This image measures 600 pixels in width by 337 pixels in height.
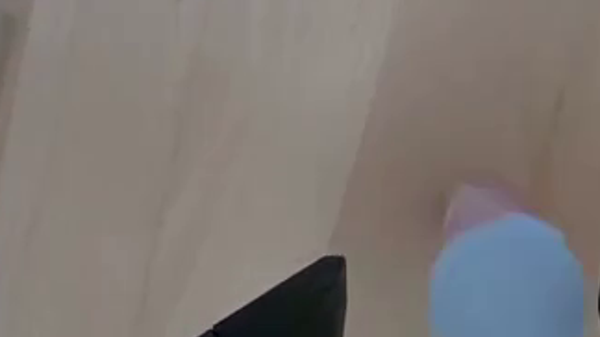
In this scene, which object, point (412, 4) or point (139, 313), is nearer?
point (412, 4)

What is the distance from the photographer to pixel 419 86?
0.16m

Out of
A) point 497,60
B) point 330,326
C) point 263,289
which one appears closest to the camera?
point 330,326

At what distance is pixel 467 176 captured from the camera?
15.7cm

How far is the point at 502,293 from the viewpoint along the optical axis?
0.325 feet

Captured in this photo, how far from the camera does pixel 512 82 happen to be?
152 mm

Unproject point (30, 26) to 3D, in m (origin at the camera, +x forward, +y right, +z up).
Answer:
(0.177, -0.071, 0.038)

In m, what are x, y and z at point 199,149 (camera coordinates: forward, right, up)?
(0.172, -0.027, 0.005)

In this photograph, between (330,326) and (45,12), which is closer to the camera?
(330,326)

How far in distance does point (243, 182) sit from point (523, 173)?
0.08 meters

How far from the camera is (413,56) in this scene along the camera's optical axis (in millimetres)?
156

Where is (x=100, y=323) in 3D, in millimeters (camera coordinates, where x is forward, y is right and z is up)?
(185, -56, -45)

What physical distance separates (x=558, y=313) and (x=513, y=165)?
64 mm

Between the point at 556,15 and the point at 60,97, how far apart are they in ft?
0.45

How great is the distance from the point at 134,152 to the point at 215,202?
1.03 inches

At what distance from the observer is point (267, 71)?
0.17 metres

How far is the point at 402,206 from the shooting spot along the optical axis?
0.16m

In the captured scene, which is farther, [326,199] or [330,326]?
[326,199]

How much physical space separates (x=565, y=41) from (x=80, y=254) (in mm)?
147

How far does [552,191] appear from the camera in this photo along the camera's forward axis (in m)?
0.15

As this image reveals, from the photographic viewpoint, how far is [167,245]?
178 millimetres

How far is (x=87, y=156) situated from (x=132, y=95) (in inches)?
0.86

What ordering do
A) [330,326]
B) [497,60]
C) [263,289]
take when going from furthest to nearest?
[263,289]
[497,60]
[330,326]
